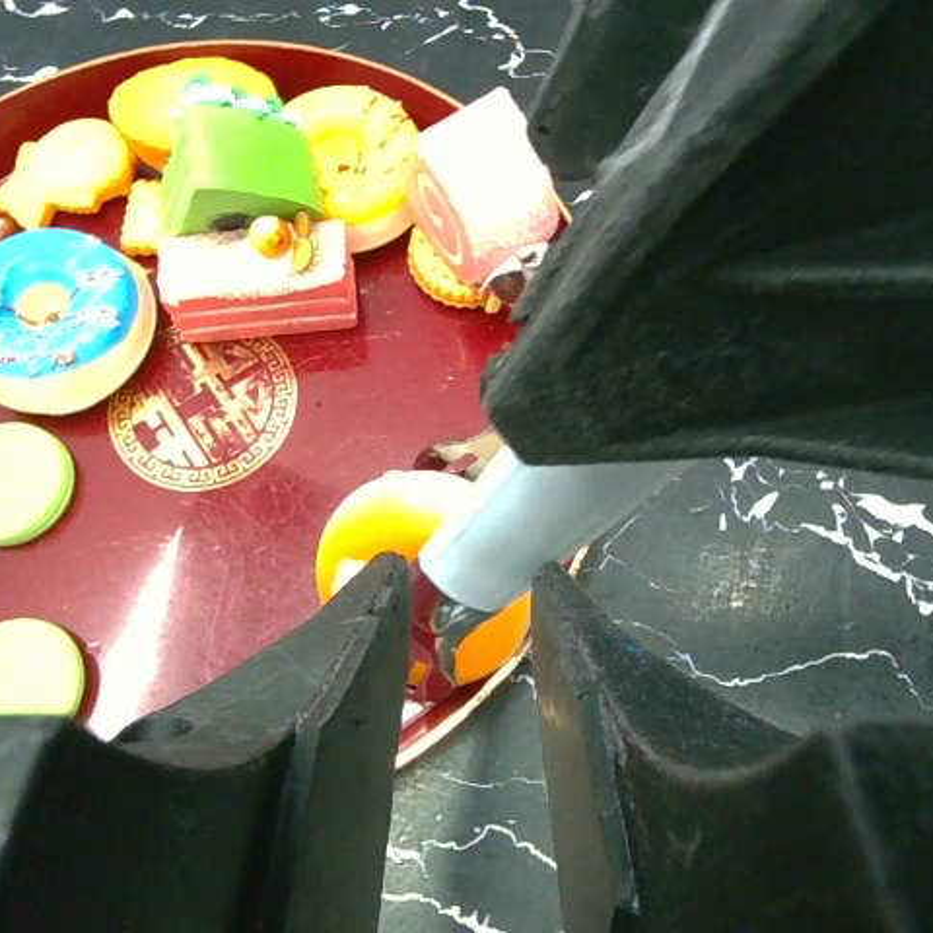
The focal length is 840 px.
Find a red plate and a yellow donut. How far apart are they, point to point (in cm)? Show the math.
Red plate: at (166, 572), depth ≈ 29.1 cm
Yellow donut: at (360, 131), depth ≈ 31.5 cm
Gap in the image plane ≈ 17.5 cm
Depth gap = 31.5 - 29.1 = 2.4 cm
Distance = √(gap in the image plane² + depth gap²) = √(17.5² + 2.4²) = 17.7 cm
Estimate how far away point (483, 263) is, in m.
0.282
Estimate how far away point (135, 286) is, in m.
0.302
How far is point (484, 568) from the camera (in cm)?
14.7
